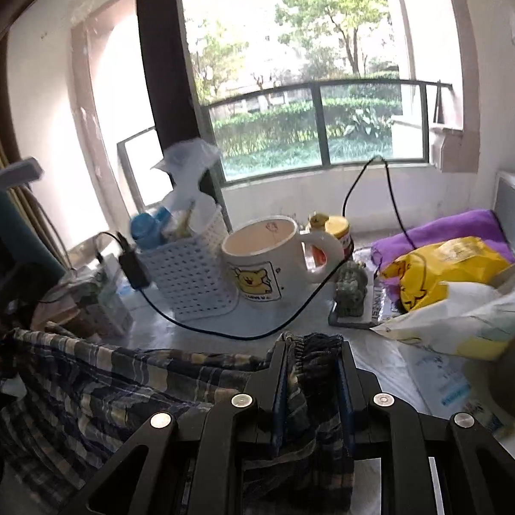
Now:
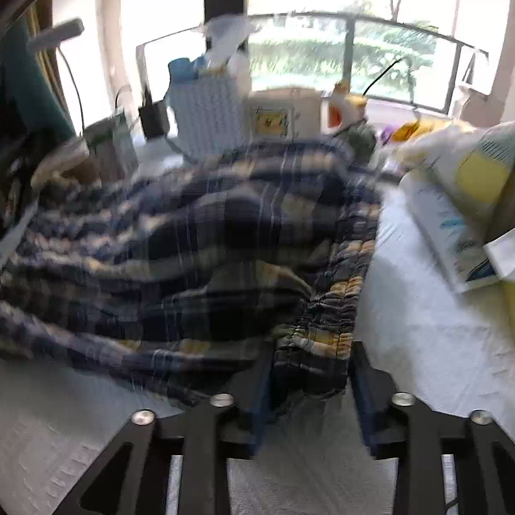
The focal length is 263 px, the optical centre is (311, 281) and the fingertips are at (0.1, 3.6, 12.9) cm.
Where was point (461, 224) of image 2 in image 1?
[465, 392]
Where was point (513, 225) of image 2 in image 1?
out of view
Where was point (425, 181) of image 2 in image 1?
[424, 350]
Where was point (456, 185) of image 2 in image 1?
[457, 353]
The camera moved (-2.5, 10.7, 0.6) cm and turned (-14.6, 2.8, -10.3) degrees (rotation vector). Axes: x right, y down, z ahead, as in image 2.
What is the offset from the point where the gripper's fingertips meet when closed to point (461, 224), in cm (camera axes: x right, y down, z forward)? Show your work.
Match in image 1: (465, 392)
Lens distortion: too large to triangulate
Depth by eye ≈ 18.7 cm
Right of the camera ≈ 12.3 cm
Down from the camera ≈ -4.7 cm
Offset = (right, down, depth) - fingertips = (12.3, -4.7, 18.7) - (0.1, 3.6, 12.9) = (12.2, -8.3, 5.8) cm
Between the fingers? no
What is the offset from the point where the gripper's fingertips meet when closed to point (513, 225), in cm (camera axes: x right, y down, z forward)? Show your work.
Match in image 1: out of view, so can't triangulate
Depth by eye ≈ 15.7 cm
Right of the camera ≈ 15.6 cm
Down from the camera ≈ -4.4 cm
Offset = (right, down, depth) - fingertips = (15.6, -4.4, 15.7) - (0.1, 3.6, 12.9) = (15.5, -8.0, 2.8) cm
Between the fingers? no
